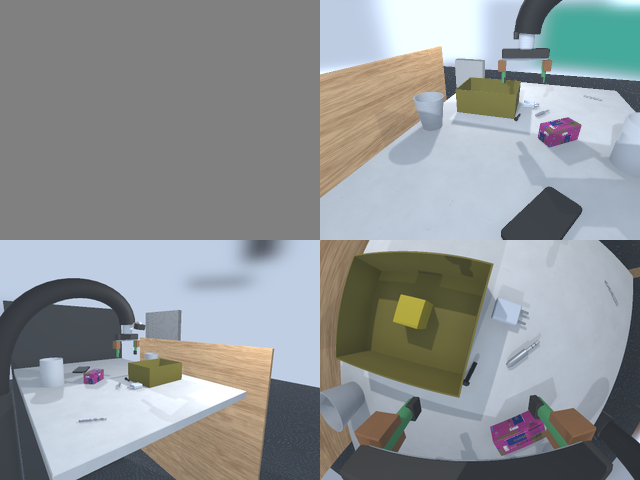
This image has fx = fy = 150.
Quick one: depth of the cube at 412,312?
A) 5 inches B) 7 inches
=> B
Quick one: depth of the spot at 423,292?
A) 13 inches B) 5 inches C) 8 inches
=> C
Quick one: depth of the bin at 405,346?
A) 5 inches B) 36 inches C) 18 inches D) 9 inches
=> D
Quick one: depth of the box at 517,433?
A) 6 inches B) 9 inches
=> B
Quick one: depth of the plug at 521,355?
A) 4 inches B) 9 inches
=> B
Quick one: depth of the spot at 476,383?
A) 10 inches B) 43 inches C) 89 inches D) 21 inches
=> A
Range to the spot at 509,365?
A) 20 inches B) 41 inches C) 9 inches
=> C
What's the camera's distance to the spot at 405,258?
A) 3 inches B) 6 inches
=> B
